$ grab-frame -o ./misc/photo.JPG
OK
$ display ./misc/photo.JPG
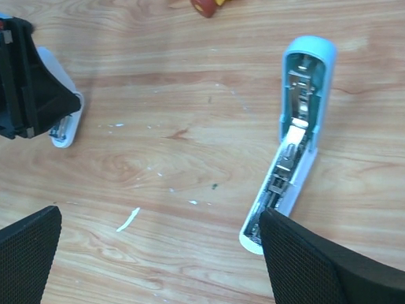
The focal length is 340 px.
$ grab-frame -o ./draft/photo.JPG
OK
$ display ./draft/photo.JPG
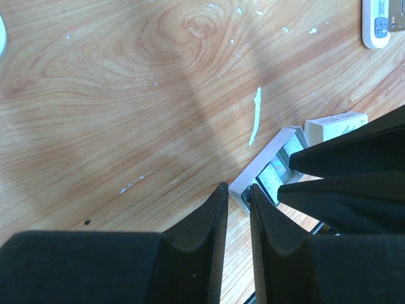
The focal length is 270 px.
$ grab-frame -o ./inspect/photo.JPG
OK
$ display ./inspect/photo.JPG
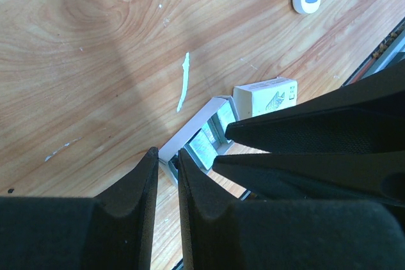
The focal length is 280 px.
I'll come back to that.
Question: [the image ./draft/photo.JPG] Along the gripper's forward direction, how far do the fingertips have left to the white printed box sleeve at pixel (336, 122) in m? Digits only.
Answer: 0.054

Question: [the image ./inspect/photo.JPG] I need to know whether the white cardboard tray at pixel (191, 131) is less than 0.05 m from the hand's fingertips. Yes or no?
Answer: yes

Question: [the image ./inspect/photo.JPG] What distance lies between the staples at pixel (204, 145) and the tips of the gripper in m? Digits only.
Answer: 0.025

